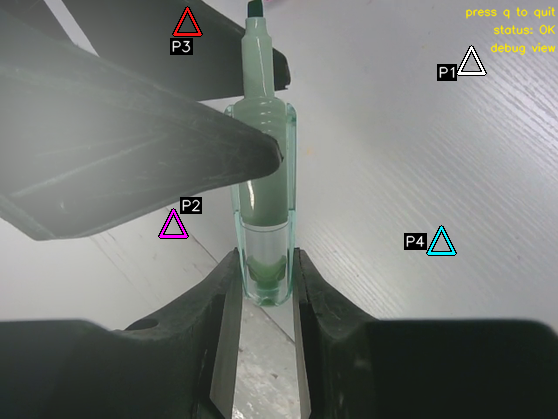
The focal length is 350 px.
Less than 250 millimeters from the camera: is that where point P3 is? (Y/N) Y
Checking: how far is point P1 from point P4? 133 millimeters
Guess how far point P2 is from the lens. 352 millimeters
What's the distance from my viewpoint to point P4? 272 millimeters
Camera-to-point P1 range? 242 millimeters
